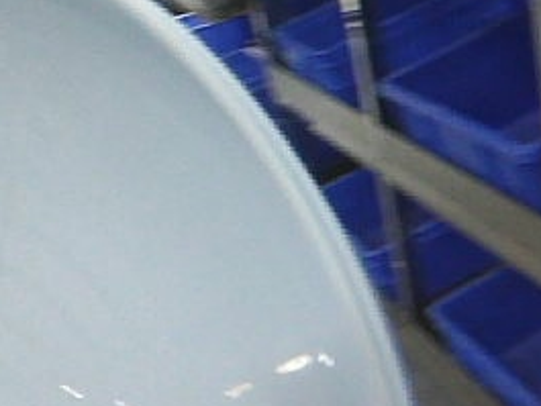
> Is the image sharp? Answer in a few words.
No, soft and blurry
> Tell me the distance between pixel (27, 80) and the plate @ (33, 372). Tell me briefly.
~4.4 centimetres
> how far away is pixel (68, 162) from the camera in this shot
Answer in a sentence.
It's 15.9 centimetres away.
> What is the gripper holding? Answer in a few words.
Can't tell, no gripper visible
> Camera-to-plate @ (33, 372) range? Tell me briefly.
Approximately 16.1 centimetres.
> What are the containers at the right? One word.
bins
